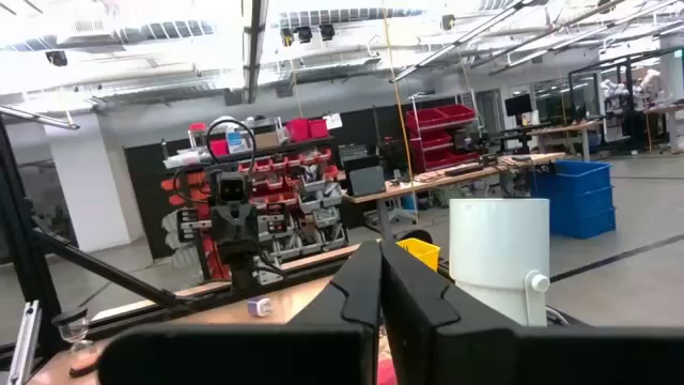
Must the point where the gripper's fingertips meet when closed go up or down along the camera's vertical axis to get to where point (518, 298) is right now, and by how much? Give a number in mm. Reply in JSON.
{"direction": "down", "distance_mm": 89}

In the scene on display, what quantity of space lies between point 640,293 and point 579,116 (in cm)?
349.8

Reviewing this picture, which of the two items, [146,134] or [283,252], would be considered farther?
[146,134]

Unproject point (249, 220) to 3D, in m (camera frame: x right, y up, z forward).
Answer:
(-0.158, -0.046, 0.586)

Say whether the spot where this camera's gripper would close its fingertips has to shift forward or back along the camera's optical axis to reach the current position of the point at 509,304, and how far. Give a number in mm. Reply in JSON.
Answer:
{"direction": "forward", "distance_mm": 247}

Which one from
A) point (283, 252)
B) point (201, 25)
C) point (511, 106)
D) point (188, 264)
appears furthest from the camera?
point (511, 106)

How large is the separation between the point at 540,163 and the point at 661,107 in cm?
307.1

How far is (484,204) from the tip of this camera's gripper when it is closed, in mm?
289

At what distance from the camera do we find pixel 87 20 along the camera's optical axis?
272.2cm

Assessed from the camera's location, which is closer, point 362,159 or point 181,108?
point 362,159

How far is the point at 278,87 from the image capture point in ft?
14.046

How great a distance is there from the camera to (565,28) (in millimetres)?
4395

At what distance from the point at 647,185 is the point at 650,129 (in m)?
1.245

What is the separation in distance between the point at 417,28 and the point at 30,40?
362.6cm

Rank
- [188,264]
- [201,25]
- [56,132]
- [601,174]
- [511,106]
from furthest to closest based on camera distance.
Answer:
[511,106], [56,132], [188,264], [201,25], [601,174]

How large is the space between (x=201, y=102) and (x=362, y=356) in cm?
463.2

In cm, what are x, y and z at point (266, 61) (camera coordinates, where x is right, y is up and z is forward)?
(-85.0, 146.9, 385.6)

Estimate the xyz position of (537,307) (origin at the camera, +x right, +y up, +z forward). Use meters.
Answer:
(0.197, -0.115, 0.349)

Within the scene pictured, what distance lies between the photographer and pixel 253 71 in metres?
3.738

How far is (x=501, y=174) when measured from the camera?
2733mm

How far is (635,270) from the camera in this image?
214.7 centimetres

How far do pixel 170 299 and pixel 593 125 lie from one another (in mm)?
5344

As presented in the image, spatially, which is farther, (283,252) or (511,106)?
(511,106)

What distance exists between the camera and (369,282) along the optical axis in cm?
7.5

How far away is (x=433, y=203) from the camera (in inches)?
174.48

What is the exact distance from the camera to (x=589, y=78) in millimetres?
4584

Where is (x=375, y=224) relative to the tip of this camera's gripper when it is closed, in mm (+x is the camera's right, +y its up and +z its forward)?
(359, -326, 3831)
